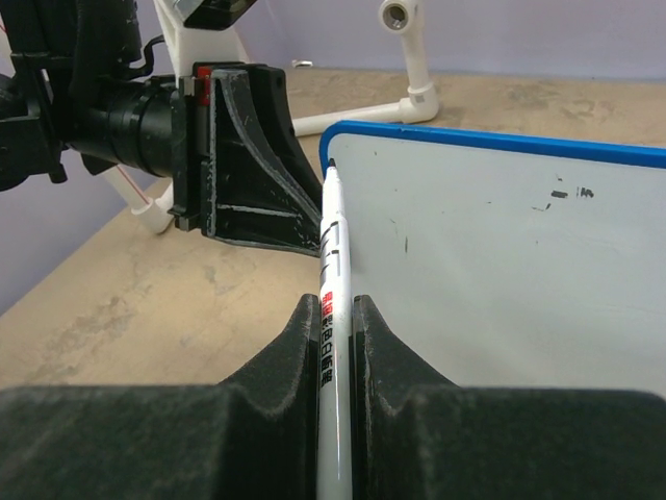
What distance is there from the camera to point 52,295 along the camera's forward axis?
64.2 centimetres

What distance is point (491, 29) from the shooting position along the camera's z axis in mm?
625

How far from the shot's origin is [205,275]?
552 mm

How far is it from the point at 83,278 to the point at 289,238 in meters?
0.493

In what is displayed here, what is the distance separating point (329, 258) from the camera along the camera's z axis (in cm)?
15.1

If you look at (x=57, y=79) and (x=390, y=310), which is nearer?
(x=390, y=310)

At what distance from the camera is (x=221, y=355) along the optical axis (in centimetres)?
45.6

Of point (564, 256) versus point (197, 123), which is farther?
point (197, 123)

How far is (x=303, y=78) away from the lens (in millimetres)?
835

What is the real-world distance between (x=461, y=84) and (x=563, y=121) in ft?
0.580

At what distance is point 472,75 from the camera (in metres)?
0.646

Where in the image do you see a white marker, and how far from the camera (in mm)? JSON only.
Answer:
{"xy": [333, 250], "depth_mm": 153}

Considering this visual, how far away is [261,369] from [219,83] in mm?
194

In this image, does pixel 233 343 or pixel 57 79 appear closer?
pixel 57 79

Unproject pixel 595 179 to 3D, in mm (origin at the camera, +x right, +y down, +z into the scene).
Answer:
(102, -27, 171)

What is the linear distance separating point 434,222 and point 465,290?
0.038 m

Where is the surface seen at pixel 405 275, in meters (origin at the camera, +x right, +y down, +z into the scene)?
(0.039, 0.014, 0.242)

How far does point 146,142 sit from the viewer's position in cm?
27.7
